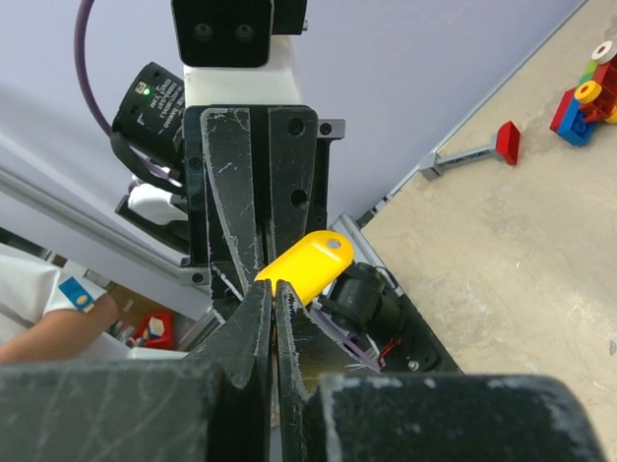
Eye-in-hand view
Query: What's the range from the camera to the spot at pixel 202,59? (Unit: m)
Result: 0.197 meters
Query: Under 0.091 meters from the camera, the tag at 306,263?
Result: no
